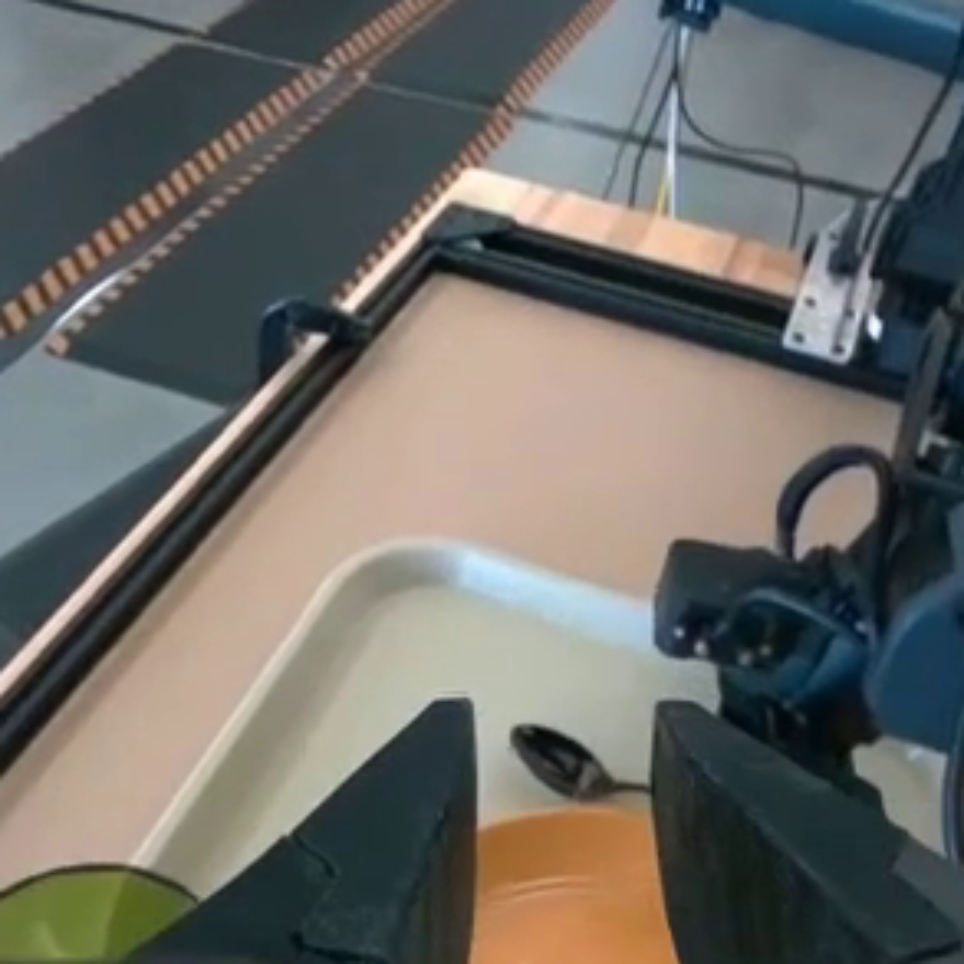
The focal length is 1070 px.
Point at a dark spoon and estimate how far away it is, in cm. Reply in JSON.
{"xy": [560, 761], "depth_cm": 53.5}
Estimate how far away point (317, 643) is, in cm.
58.9
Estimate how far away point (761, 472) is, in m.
0.729
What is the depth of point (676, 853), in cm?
9.5
